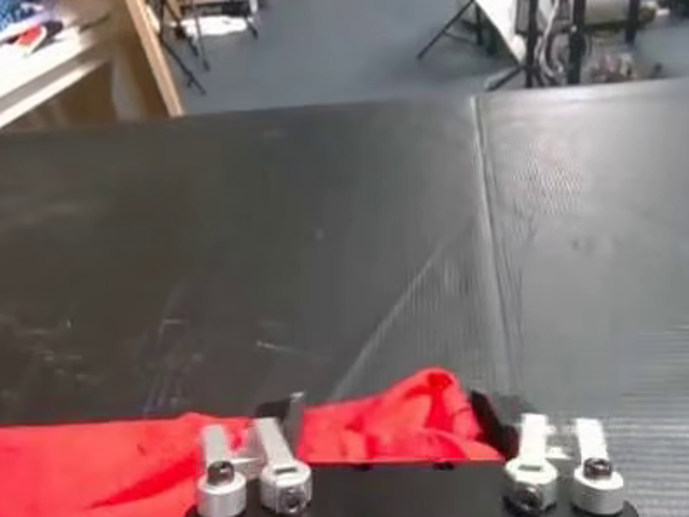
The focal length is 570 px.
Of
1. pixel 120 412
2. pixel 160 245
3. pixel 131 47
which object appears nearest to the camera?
pixel 120 412

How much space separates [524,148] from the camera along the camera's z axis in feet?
1.30

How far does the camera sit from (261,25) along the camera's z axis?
4.35 metres

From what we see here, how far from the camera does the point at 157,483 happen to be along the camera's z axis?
21.2cm

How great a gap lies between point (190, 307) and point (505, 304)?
165 millimetres

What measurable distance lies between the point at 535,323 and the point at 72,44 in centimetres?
98.4

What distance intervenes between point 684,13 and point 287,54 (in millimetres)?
2306

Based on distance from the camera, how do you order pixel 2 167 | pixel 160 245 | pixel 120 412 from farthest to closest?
pixel 2 167
pixel 160 245
pixel 120 412

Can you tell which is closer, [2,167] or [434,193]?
[434,193]

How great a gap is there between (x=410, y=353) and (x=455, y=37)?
11.331ft

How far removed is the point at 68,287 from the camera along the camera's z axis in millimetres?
345

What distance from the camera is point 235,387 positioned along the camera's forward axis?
256 millimetres

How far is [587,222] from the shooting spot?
12.34 inches

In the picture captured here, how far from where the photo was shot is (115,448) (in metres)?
0.23

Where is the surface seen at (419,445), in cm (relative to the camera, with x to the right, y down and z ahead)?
(3.0, 7.5, 22.7)

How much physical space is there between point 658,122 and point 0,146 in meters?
0.58

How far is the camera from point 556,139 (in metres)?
0.40

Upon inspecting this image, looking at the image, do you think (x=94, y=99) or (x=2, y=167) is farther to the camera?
(x=94, y=99)

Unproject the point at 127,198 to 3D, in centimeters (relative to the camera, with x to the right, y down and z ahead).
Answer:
(-16.0, -4.4, 43.1)

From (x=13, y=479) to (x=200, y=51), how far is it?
4.01 meters

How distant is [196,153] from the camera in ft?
1.56

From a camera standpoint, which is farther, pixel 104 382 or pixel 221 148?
pixel 221 148

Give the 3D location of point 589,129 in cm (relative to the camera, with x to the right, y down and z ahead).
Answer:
(17.5, -9.2, 40.4)
